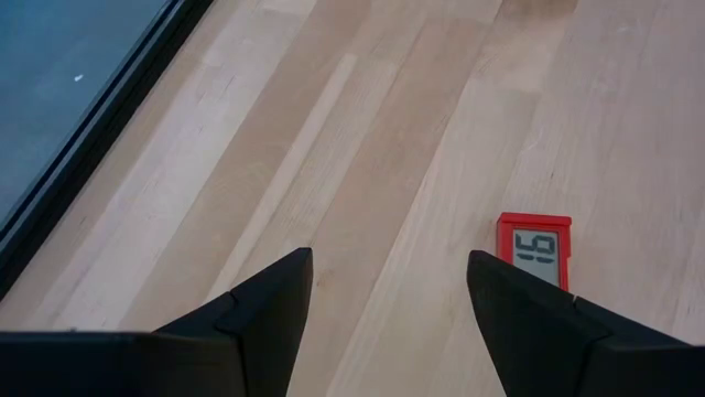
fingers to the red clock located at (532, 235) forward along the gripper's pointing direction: 74 millimetres
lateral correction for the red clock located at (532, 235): right
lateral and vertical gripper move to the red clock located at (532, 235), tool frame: 83 millimetres right; 25 millimetres down
